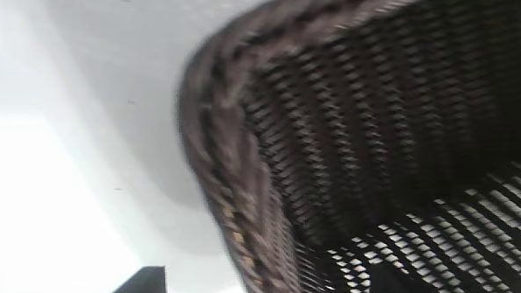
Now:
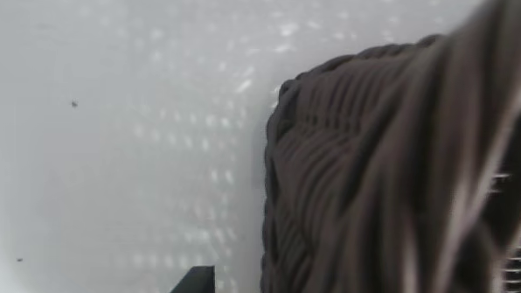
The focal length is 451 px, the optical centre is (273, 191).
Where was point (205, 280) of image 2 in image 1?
on the gripper
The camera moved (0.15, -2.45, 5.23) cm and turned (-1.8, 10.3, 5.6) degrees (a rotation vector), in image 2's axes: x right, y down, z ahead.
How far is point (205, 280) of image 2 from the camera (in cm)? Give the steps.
In image 1: it moves with the camera, so can't triangulate
Depth ≈ 10.8 cm
